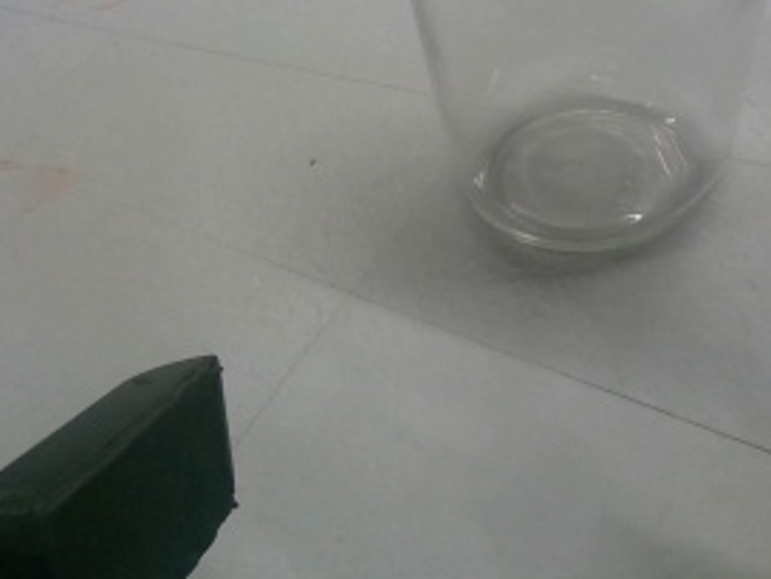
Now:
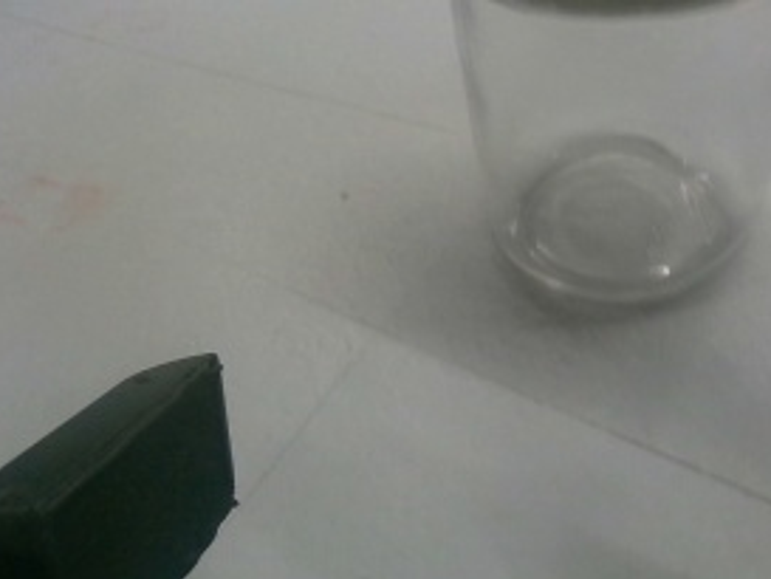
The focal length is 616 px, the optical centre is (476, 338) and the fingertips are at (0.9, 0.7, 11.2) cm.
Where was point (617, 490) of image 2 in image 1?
[592, 440]
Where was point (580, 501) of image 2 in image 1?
[557, 454]
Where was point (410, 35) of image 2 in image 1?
out of view
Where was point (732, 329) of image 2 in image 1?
[706, 273]
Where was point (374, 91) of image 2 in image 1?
[338, 56]
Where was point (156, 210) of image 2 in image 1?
[123, 187]
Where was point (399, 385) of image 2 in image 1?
[372, 347]
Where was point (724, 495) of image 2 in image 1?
[700, 439]
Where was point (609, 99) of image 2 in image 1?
[571, 46]
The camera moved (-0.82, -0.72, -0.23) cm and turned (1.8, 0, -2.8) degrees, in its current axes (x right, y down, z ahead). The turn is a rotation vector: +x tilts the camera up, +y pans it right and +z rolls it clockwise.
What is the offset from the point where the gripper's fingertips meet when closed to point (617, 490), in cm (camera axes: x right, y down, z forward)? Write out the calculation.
Match in image 1: (592, 440)
Lens distortion: small
Corrected for the turn = (592, 440) rotated by (-1.8, 0, 2.8) degrees = (587, 466)
Disparity in x = 587 - 617 = -30 px
Pixels from centre = 587 - 476 = 111 px
Depth = (focal length * move right - pixels from centre * move ahead) / disparity = (616 * (-0.82) - 111 * (-0.23)) / (-30) = (-505.12 - (-25.53)) / (-30) = -479.59 / (-30) = 16.0 cm
Right of the camera = (x - centre x) * depth / focal length = (617 - 476) * 16.0 / 616 = 3.7 cm
Down from the camera = (y - centre y) * depth / focal length = (490 - 338) * 16.0 / 616 = 3.9 cm
Offset = (right, down, depth) - fingertips = (3.7, 3.9, 16.0) - (0.9, 0.7, 11.2) = (2.8, 3.2, 4.8) cm
Would the fingertips close on that exact spot? no
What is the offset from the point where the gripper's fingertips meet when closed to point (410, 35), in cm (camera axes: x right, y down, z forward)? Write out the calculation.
Match in image 1: out of view, so can't triangulate
Estimated depth ≈ 29.9 cm
Right of the camera = (x - centre x) * depth / focal length = (410 - 476) * 29.9 / 616 = -3.2 cm
Down from the camera = (y - centre y) * depth / focal length = (35 - 338) * 29.9 / 616 = -14.7 cm
Offset = (right, down, depth) - fingertips = (-3.2, -14.7, 29.9) - (0.9, 0.7, 11.2) = (-4.1, -15.4, 18.7) cm
Would the fingertips close on that exact spot? no
